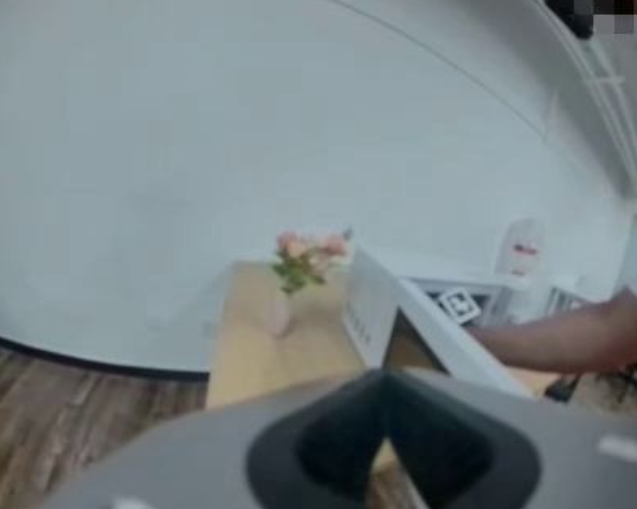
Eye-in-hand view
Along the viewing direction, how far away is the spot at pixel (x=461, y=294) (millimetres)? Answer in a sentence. In this image, the depth of the spot at pixel (x=461, y=294) is roughly 430 mm.
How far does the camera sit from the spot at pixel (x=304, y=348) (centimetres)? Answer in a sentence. Relative to the camera, the spot at pixel (x=304, y=348) sits at a depth of 59.2 cm.
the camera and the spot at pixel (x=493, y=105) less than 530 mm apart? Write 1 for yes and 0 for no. 0
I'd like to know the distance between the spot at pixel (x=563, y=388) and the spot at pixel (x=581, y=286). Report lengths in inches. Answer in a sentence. The actual distance between the spot at pixel (x=563, y=388) and the spot at pixel (x=581, y=286) is close to 95.4 in.
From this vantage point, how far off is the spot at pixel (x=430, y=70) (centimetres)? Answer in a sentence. From the viewpoint of this photo, the spot at pixel (x=430, y=70) is 110.6 cm away.
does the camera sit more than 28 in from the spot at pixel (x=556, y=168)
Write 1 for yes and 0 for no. 1
